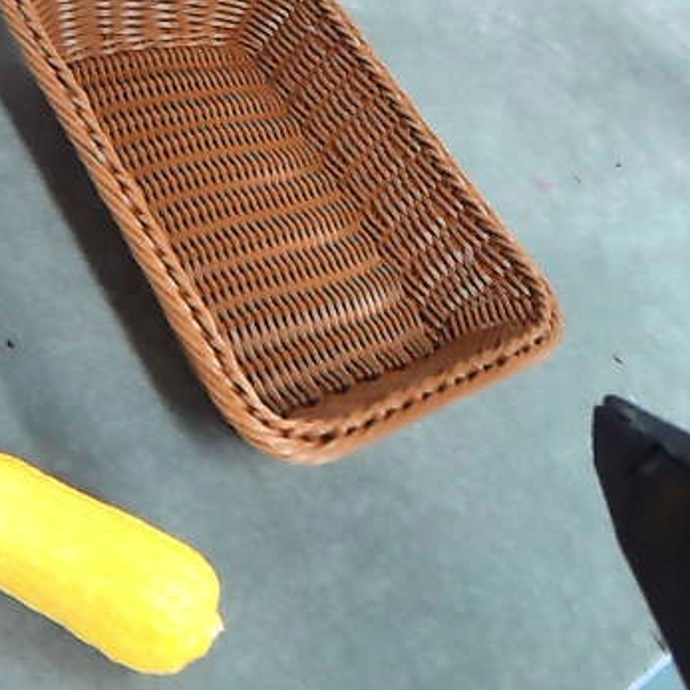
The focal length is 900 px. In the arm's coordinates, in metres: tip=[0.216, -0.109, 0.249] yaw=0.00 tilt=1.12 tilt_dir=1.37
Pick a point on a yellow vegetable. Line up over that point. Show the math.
Yellow vegetable: pixel (130, 589)
Going straight down, the gripper lands: below the picture
Offset right in the picture ≈ 0.019 m
Offset up in the picture ≈ 0.055 m
Picture right, in the arm's axes = (cos(yaw), sin(yaw)) = (cos(0.00), sin(0.00)) = (1.000, 0.000)
Picture up, in the arm's axes = (-sin(yaw), cos(yaw)) = (0.000, 1.000)
Move = offset right × picture right + offset up × picture up = 0.019 × (1.000, 0.000) + 0.055 × (0.000, 1.000) = (0.019, 0.055) m
Goal = tip + move = (0.216, -0.109) + (0.019, 0.055) = (0.235, -0.054) m
Distance to move = √(0.019² + 0.055²) = 0.058 m
Lined up to begin with (within 0.02 m)? 0.058 ≥ 0.02, so no
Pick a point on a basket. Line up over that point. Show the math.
Basket: pixel (343, 287)
Going straight down, the gripper lands: below the picture
Offset right in the picture ≈ 0.118 m
Offset up in the picture ≈ 0.237 m
Picture right, in the arm's axes = (cos(yaw), sin(yaw)) = (cos(0.00), sin(0.00)) = (1.000, 0.000)
Picture up, in the arm's axes = (-sin(yaw), cos(yaw)) = (0.000, 1.000)
Move = offset right × picture right + offset up × picture up = 0.118 × (1.000, 0.000) + 0.237 × (0.000, 1.000) = (0.118, 0.237) m
Goal = tip + move = (0.216, -0.109) + (0.118, 0.237) = (0.334, 0.128) m
Distance to move = √(0.118² + 0.237²) = 0.265 m
Lined up to begin with (within 0.02 m)? 0.265 ≥ 0.02, so no
